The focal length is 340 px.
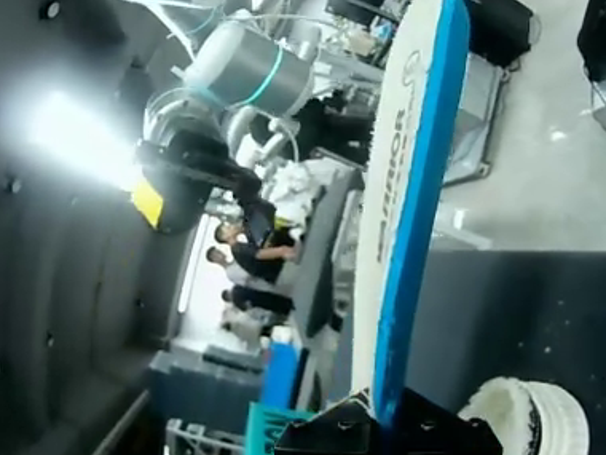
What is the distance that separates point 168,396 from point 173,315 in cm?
345.2

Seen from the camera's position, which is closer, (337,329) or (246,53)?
(246,53)

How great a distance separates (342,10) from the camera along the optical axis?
187.0 centimetres

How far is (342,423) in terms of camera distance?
77mm

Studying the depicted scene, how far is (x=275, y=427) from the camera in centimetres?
56.4

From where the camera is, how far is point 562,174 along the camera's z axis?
987 mm

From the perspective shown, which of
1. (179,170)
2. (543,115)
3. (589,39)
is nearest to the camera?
(179,170)

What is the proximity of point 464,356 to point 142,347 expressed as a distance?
5748 millimetres

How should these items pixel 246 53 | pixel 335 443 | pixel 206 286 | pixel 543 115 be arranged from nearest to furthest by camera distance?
pixel 335 443
pixel 246 53
pixel 543 115
pixel 206 286

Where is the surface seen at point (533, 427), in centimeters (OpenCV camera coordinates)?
(10.6, 9.5, 11.2)

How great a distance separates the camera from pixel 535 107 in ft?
4.17

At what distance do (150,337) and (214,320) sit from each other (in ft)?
4.35

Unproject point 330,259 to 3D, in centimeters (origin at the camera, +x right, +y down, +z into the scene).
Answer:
(10.7, 12.2, 128.6)

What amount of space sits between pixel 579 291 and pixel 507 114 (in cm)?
175.4

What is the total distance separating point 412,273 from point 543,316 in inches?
7.11

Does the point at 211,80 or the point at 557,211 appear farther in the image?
the point at 557,211

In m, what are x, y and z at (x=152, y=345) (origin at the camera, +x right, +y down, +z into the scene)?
(-2.591, 1.797, 4.952)

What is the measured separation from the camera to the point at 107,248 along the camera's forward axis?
12.247 ft

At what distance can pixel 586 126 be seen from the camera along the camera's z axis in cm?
89.4

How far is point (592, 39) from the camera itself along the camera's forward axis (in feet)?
1.54

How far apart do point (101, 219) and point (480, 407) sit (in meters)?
4.11

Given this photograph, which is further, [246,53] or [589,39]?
[589,39]

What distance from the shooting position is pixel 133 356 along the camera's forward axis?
185.72 inches
